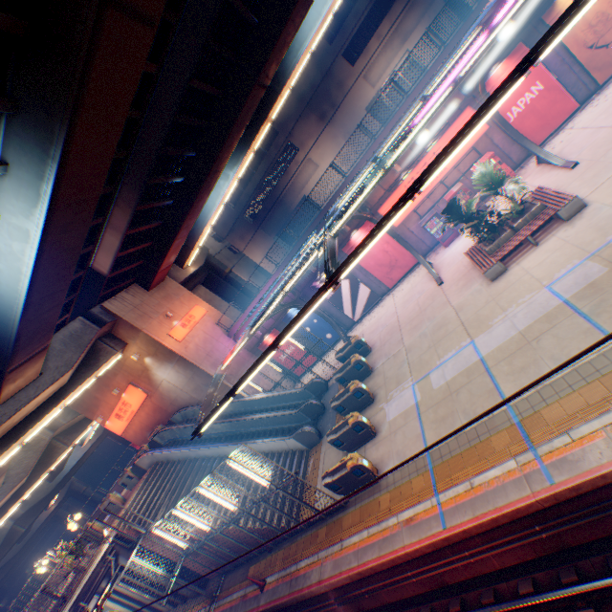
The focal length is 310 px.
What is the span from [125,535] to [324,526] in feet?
39.5

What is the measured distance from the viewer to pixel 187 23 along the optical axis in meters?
12.6

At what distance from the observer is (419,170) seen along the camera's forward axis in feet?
56.5

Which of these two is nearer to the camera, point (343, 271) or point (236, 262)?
point (343, 271)

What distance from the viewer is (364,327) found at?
2122 cm

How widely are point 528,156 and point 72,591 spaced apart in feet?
104

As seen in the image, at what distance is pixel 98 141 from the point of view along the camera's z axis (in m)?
8.86

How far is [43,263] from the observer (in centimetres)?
1024

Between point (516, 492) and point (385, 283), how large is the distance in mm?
14805

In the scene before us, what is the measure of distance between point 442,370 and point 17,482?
30.4 metres

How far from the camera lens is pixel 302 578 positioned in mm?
11547

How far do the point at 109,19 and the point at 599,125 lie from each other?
1826 centimetres

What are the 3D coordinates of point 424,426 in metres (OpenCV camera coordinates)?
(4.27, 4.34, 11.06)

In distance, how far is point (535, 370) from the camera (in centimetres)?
878

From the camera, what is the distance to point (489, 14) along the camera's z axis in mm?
8516

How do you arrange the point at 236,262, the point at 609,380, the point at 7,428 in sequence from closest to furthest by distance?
the point at 609,380
the point at 7,428
the point at 236,262

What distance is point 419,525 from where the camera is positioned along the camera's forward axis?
29.2 ft

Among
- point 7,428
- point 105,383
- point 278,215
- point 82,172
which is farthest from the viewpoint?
point 278,215

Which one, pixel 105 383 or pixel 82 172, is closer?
pixel 82 172

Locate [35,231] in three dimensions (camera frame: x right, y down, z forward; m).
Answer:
(-8.19, -2.25, 9.28)

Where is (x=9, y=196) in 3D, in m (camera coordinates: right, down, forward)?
(-8.59, -3.17, 8.85)

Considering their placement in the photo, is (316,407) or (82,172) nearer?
(82,172)

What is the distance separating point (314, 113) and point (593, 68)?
1030 inches
